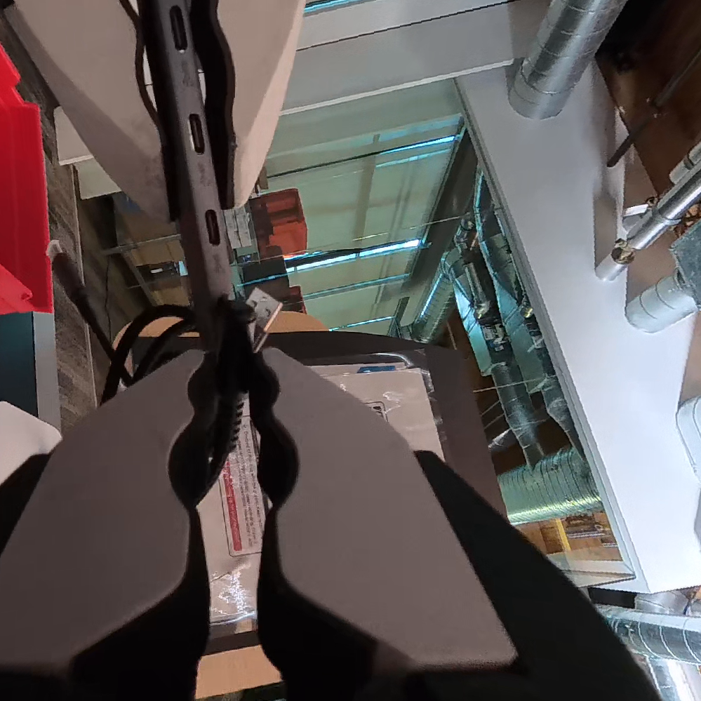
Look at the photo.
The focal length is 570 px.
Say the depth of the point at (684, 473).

290 centimetres

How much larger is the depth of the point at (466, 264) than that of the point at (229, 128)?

472 centimetres

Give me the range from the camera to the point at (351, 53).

351 centimetres

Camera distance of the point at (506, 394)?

476 centimetres

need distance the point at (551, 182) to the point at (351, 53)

136 centimetres

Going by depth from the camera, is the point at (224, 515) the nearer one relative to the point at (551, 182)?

Yes

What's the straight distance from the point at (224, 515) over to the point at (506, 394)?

447 centimetres

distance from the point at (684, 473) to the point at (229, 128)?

321 centimetres

